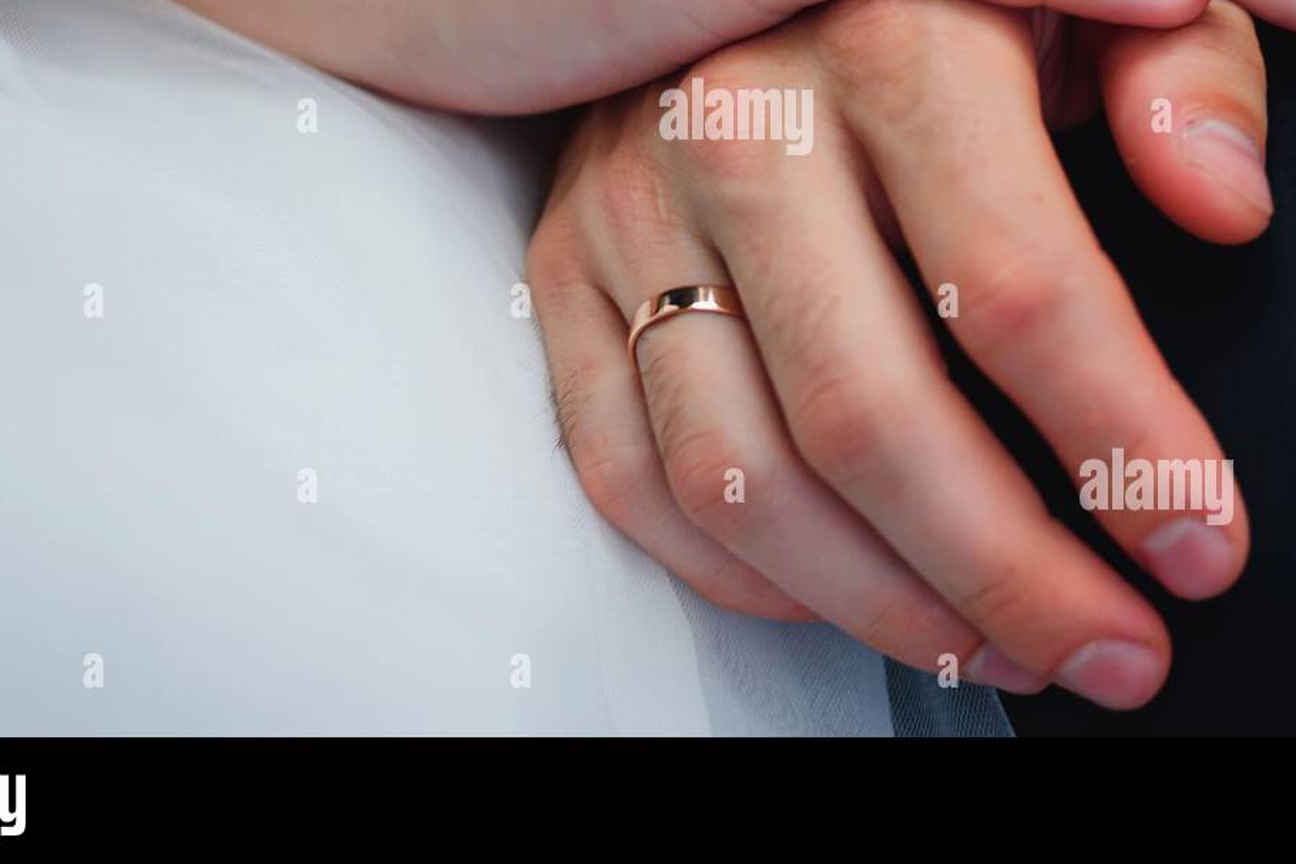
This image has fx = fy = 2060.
Along the camera's viewing axis, the gold wedding ring located at (x=680, y=308) is 35.8 cm out.
Measured point to point, the gold wedding ring located at (x=680, y=308) and the spot at (x=637, y=578) are 4.7 cm apart.
The camera is separated from the spot at (x=637, y=578) by 35.7 cm.
Relative to the camera, the spot at (x=521, y=427) sits at a depth of 35.9 cm.
Along the camera's viewing axis, the spot at (x=869, y=565) is 34.4 cm out.
The camera is separated from the spot at (x=1218, y=174) by 34.5 cm.
